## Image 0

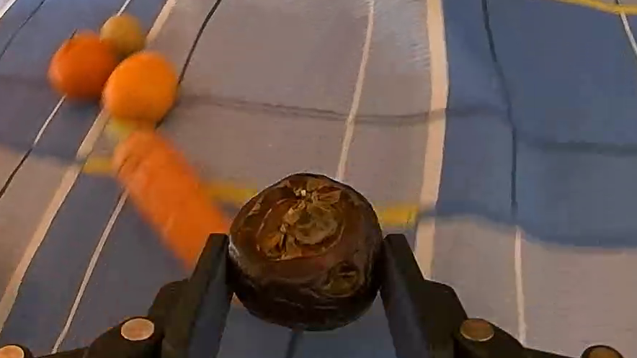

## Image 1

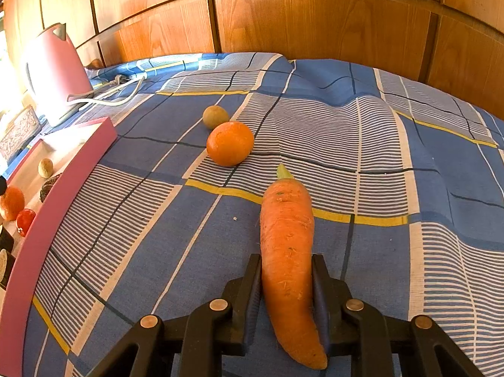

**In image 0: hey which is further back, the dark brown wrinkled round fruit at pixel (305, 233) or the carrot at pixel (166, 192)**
The more distant is the carrot.

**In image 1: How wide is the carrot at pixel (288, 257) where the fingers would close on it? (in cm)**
Approximately 2.4 cm.

